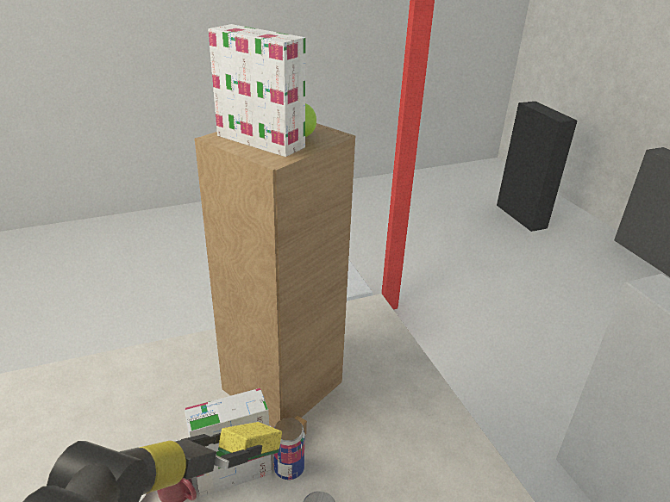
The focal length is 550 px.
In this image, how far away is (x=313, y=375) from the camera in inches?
52.15

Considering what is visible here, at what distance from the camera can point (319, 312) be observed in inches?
48.64

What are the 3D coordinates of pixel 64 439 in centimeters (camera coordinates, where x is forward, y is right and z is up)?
(127.9, -63.4, -44.2)

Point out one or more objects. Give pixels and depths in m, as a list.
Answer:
- sponge (250,438): 0.967 m
- jar (290,449): 1.148 m
- box (259,87): 0.957 m

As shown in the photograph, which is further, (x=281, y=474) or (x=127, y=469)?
(x=281, y=474)

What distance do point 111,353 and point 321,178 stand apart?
87.1 cm

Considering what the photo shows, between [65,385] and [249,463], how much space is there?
58.3 cm

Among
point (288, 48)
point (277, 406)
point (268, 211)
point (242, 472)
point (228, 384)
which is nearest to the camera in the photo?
point (288, 48)

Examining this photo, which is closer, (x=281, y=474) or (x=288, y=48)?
(x=288, y=48)

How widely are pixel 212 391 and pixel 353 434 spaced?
1.258 ft

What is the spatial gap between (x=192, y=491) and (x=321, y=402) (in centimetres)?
39.6

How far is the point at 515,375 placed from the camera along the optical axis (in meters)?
2.422

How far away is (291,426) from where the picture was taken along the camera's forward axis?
1170 mm

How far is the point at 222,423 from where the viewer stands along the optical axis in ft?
3.532

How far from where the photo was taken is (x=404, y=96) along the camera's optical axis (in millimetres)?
2180

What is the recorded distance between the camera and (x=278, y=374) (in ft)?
3.964

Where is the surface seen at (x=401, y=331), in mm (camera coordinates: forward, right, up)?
(1641, 199, -243)

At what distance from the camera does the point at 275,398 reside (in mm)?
1259
